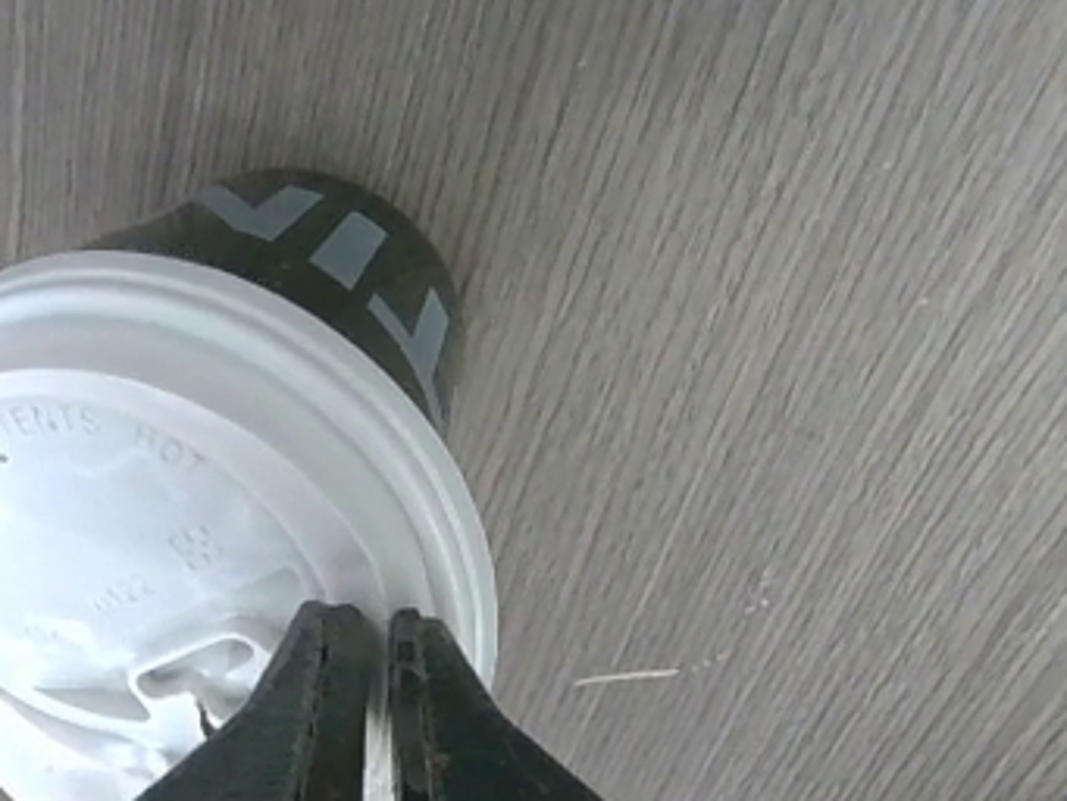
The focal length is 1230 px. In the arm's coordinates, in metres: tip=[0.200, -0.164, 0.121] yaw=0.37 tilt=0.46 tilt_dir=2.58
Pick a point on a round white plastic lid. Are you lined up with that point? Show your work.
Round white plastic lid: at (151, 517)
Spot straight below the gripper: (537, 303)
Offset right in the image ≈ -0.026 m
Offset up in the image ≈ 0.014 m, ignoring height (the point only appears below the landing spot because of the viewpoint)
Image right, in the arm's axes = (cos(yaw), sin(yaw)) = (cos(0.37), sin(0.37)) = (0.932, 0.362)
Image up, in the arm's axes = (-sin(yaw), cos(yaw)) = (-0.362, 0.932)
Move = offset right × image right + offset up × image up = -0.026 × (0.932, 0.362) + 0.014 × (-0.362, 0.932) = (-0.029, 0.004) m
Goal = tip + move = (0.200, -0.164) + (-0.029, 0.004) = (0.171, -0.160) m
Length of the move = √((-0.029)² + 0.004²) = 0.029 m
Lined up (within 0.02 m)? 0.029 ≥ 0.02, so no
